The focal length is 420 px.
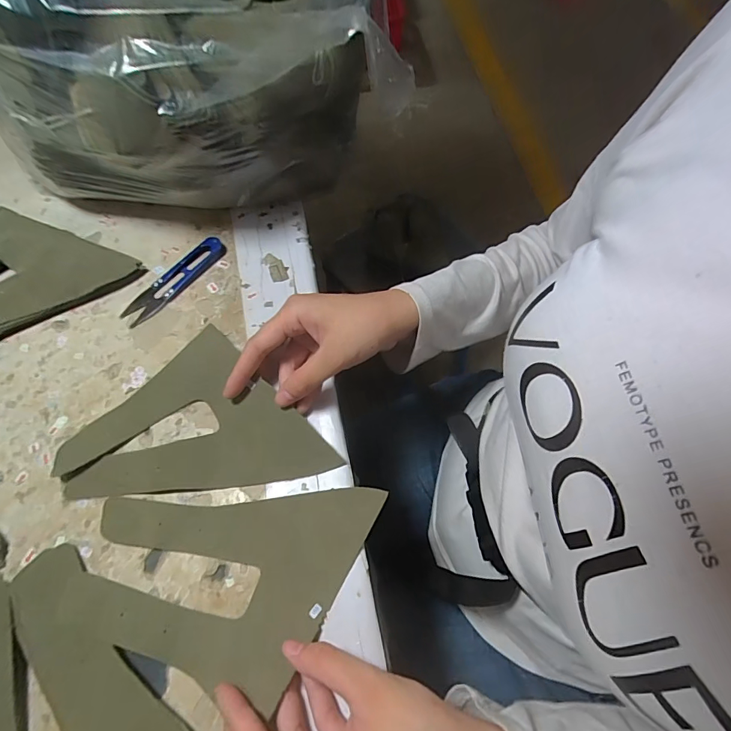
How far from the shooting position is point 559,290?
223mm

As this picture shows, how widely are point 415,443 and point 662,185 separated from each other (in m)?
0.361

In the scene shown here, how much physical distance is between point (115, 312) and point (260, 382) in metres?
0.153

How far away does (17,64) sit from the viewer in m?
0.250

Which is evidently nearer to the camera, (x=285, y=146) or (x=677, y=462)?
(x=677, y=462)

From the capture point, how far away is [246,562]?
280 mm

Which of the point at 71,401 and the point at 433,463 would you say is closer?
the point at 71,401

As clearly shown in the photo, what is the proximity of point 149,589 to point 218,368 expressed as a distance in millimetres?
153

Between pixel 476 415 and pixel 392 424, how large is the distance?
0.436 feet

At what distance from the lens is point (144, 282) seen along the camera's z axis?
14.44 inches

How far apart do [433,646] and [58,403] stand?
406 millimetres

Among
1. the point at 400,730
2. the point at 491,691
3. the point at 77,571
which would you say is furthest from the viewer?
the point at 491,691

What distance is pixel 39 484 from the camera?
0.991 feet

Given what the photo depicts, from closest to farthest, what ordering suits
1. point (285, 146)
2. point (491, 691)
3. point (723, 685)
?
1. point (723, 685)
2. point (285, 146)
3. point (491, 691)

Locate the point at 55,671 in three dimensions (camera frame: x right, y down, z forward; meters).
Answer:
(-0.180, 0.178, 0.245)

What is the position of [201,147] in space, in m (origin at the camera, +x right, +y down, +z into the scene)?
(-0.112, -0.148, 0.288)

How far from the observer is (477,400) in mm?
431

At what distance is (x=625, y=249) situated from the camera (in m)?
0.199

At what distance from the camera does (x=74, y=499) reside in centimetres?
29.7

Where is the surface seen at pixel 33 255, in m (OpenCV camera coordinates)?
(-0.287, -0.095, 0.364)

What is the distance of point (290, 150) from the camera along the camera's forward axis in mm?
329

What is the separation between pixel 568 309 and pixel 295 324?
17.1 centimetres

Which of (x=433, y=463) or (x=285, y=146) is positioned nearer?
(x=285, y=146)
